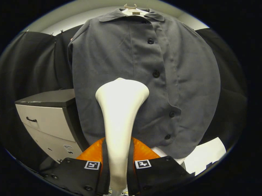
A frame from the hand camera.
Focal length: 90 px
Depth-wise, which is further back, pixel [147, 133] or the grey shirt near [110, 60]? My answer is pixel [147, 133].
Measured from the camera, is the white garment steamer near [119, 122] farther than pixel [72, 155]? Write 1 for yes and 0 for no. 0
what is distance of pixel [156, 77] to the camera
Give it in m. Depth: 0.196 m.
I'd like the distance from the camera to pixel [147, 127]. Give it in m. Somewhere near 0.216 m.
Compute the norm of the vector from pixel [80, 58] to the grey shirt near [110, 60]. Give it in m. roughly 0.078 m
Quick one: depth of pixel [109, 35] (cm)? 17.9 cm or so.
